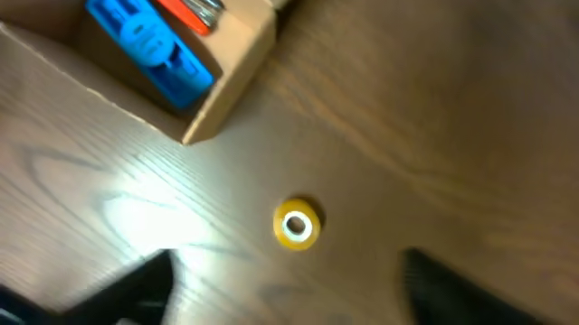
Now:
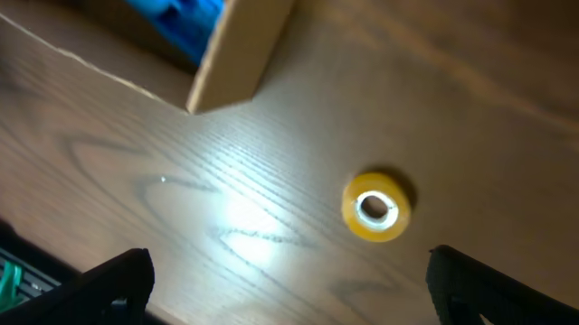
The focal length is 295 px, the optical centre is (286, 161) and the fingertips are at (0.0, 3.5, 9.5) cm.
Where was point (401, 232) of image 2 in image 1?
[313, 243]
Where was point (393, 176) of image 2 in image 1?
[310, 203]
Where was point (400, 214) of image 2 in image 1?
[313, 230]
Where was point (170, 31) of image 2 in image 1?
[159, 80]
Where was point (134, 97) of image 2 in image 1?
[113, 122]
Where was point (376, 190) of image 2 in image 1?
[298, 212]
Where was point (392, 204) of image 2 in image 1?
[308, 222]
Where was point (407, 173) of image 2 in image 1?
[320, 201]
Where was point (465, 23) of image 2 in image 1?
[358, 108]
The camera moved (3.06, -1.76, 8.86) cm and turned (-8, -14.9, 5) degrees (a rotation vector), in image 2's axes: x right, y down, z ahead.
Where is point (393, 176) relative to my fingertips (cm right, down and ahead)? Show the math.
In image 1: (310, 203)
Lens distortion: small
Without the rotation = (310, 203) rotated by (8, 14.9, -5) degrees = (392, 157)
Shift in y = 157 - 176 = -19 px
Pixels from centre = 157 - 161 = -4 px
Depth = (focal length · move down - pixels from centre · move ahead) / shift = (295 · (-1.76) - (-4) · 8.86) / (-19) = (-519.2 - (-35.44)) / (-19) = -483.76 / (-19) = 25.5 cm
Right of the camera = (x - centre x) · depth / focal length = (393 - 286) · 25.5 / 295 = 9.2 cm
Down from the camera = (y - centre y) · depth / focal length = (176 - 161) · 25.5 / 295 = 1.3 cm
Offset = (right, down, depth) - fingertips = (9.2, 1.3, 25.5) - (0.0, 3.5, 9.5) = (9.2, -2.2, 16.0) cm
Between the fingers? no
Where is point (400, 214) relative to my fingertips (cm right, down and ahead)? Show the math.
In image 1: (313, 230)
Lens distortion: small
Without the rotation = (313, 230) rotated by (8, 14.9, -5) degrees = (397, 184)
Shift in y = 184 - 214 = -30 px
Pixels from centre = 184 - 161 = 23 px
Depth = (focal length · move down - pixels from centre · move ahead) / shift = (295 · (-1.76) - 23 · 8.86) / (-30) = (-519.2 - 203.78) / (-30) = -722.98 / (-30) = 24.1 cm
Right of the camera = (x - centre x) · depth / focal length = (400 - 286) · 24.1 / 295 = 9.3 cm
Down from the camera = (y - centre y) · depth / focal length = (214 - 161) · 24.1 / 295 = 4.3 cm
Offset = (right, down, depth) - fingertips = (9.3, 4.3, 24.1) - (0.0, 3.5, 9.5) = (9.3, 0.8, 14.6) cm
Between the fingers? no
